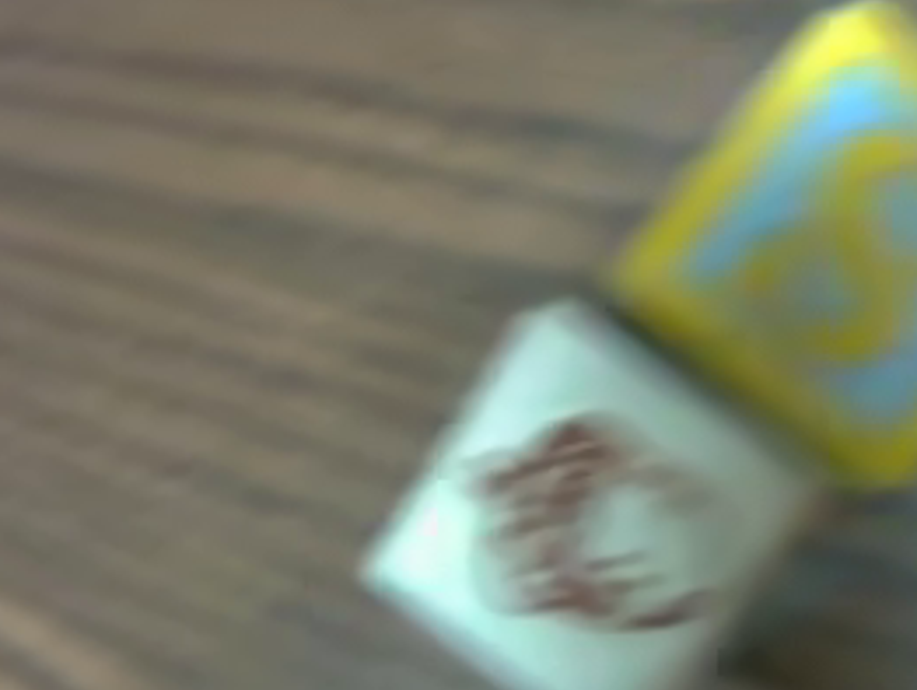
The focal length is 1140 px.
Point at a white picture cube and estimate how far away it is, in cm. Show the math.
Pixel: (600, 513)
Edge pixels: (483, 673), (688, 385)
Apparent size = √((688 - 483)² + (673 - 385)²) = 354 px
True size ≈ 3.2 cm
Depth = focal length · true size / apparent size = 1140 · 3.2 / 354 = 10.3 cm
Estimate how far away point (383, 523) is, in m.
0.137
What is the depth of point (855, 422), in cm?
9.6
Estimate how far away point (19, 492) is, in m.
0.148
